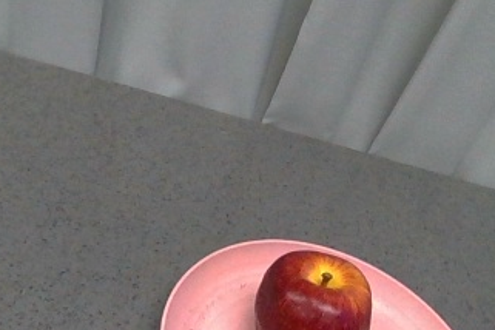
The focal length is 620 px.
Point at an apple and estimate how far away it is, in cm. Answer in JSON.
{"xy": [312, 296], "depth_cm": 38.1}
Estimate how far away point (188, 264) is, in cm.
49.2
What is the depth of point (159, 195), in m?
0.556
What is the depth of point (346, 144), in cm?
71.2
